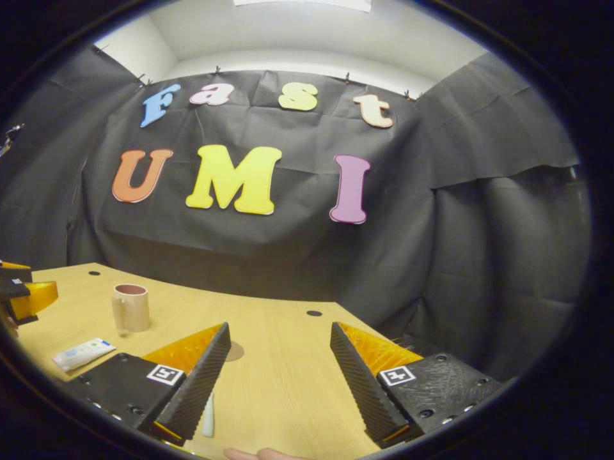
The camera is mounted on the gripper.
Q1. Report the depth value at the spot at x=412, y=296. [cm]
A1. 77.0cm

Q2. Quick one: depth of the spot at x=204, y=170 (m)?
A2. 0.731m

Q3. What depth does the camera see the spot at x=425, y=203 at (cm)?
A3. 77.2cm

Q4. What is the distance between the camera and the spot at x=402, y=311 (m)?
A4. 0.773m

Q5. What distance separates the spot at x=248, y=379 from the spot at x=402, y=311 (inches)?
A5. 29.7in

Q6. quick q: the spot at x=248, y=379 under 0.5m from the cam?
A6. Yes

